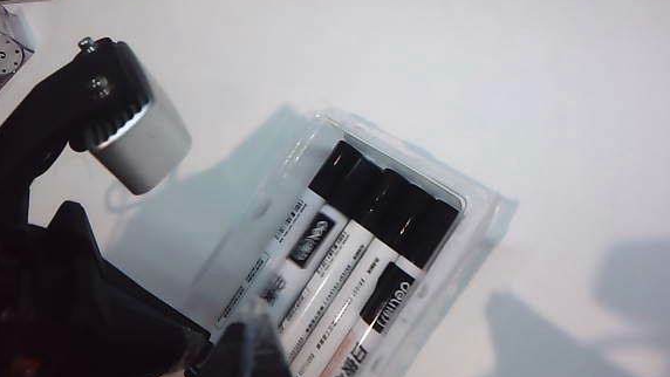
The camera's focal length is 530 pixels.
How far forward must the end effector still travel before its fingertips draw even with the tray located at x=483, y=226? About 107 millimeters
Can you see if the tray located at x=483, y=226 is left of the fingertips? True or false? False
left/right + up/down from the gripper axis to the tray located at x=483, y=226 Right: 83 millimeters, down: 74 millimeters
